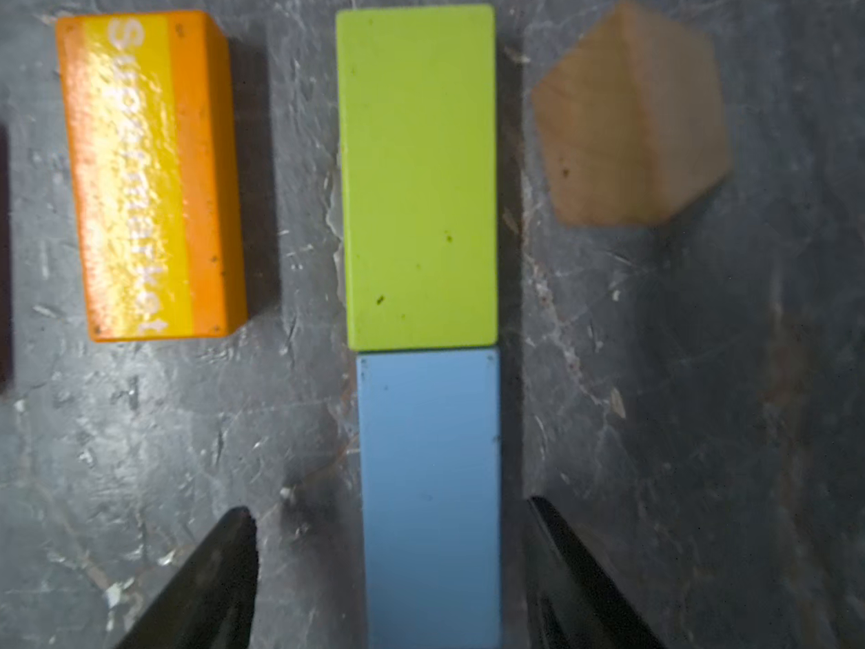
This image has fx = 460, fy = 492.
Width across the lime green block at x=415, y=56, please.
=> 0.029m
